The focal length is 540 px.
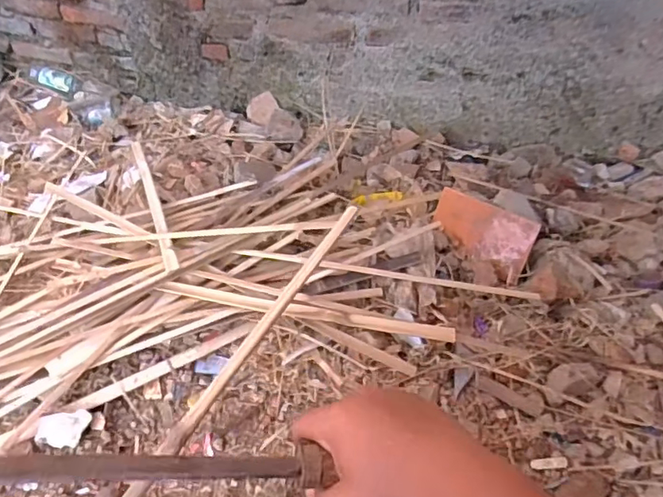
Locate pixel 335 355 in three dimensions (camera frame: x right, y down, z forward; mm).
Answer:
(6, 183, 932)

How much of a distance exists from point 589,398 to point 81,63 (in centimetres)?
147.6

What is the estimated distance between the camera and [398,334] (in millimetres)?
959

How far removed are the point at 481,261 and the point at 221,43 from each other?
2.795 feet

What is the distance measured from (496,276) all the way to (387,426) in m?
0.749

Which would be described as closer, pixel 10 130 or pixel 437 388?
pixel 437 388

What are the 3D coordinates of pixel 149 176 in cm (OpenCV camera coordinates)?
(-40.9, -16.1, 120.5)

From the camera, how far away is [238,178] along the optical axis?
119.2 cm

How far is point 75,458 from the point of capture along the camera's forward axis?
347mm

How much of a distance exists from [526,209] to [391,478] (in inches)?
32.81

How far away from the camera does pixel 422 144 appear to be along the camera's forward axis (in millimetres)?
1340

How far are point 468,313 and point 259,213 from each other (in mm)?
462

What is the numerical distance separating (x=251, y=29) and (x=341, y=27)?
0.740 feet

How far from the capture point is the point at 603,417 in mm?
886

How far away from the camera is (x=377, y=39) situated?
4.236 feet

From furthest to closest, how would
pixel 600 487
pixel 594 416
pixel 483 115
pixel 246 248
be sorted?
pixel 483 115, pixel 246 248, pixel 594 416, pixel 600 487

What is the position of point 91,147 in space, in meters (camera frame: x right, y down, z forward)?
(-0.609, -0.257, 1.356)

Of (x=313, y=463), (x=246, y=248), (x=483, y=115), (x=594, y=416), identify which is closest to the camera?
(x=313, y=463)

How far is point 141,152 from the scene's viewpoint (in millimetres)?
1293

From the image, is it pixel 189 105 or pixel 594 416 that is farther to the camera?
pixel 189 105

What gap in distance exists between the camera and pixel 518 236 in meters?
1.031

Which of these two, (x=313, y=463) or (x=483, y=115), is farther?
(x=483, y=115)

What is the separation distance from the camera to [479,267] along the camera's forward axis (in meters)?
1.054
